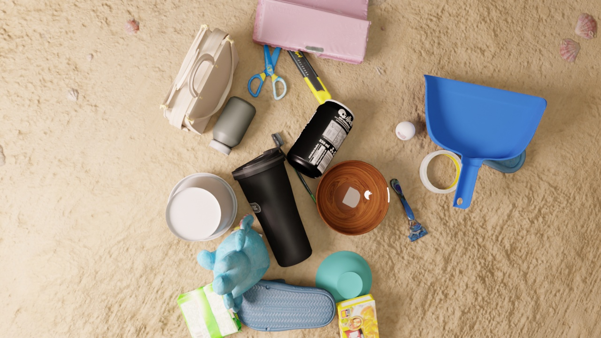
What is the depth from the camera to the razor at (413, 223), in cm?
91.5
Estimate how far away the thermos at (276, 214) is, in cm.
83.8
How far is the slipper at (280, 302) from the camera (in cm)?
85.3
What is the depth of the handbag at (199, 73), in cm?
76.9
